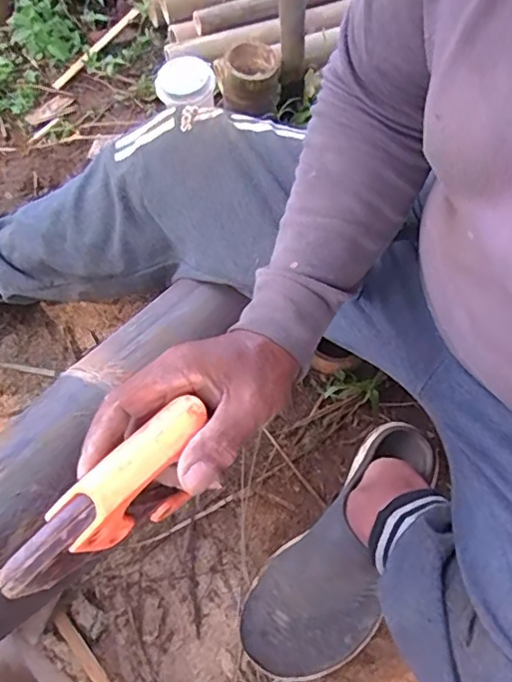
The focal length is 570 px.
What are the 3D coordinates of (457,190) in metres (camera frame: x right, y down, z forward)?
(0.112, -0.084, 0.310)

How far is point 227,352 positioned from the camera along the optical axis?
0.351 metres

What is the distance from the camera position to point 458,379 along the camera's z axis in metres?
0.411

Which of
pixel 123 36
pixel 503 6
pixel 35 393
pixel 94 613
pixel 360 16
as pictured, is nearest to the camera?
pixel 503 6

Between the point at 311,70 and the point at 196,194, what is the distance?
0.481 m

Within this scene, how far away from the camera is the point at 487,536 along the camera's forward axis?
35.3 centimetres

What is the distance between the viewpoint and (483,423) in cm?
38.8

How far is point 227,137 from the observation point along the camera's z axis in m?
0.556

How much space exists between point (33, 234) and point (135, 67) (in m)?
0.503

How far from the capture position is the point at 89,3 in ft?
3.401

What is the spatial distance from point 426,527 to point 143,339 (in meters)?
0.305

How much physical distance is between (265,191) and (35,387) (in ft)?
1.298

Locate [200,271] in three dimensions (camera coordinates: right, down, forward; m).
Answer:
(-0.059, -0.074, 0.594)

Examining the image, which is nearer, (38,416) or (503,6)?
(503,6)

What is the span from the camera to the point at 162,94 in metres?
0.832

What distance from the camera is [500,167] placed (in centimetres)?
25.7

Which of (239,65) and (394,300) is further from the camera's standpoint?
(239,65)

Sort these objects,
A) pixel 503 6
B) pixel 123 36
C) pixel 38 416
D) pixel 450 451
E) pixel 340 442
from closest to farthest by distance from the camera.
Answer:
pixel 503 6, pixel 450 451, pixel 38 416, pixel 340 442, pixel 123 36

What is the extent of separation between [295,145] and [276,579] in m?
0.413

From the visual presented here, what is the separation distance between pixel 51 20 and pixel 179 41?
0.270 metres

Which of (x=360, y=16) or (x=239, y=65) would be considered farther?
(x=239, y=65)

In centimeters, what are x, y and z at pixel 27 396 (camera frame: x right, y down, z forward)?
(-28.4, 6.8, 71.1)

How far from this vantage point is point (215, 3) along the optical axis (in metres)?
0.933
